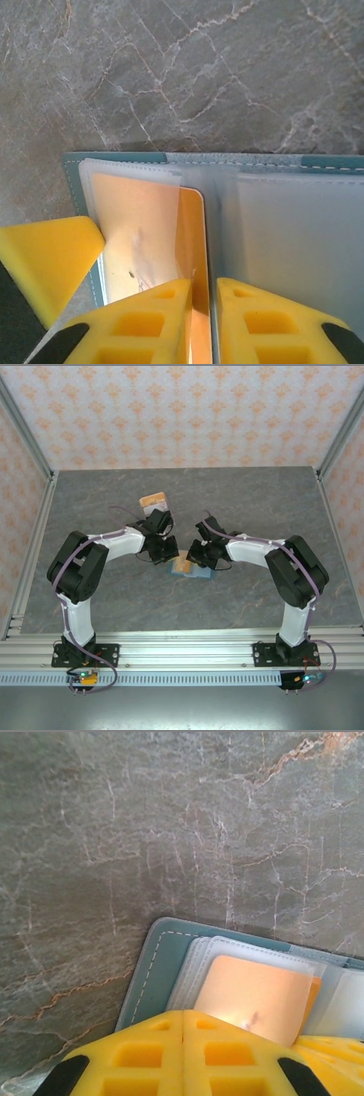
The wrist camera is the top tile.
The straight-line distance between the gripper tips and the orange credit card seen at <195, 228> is 2.1 centimeters.
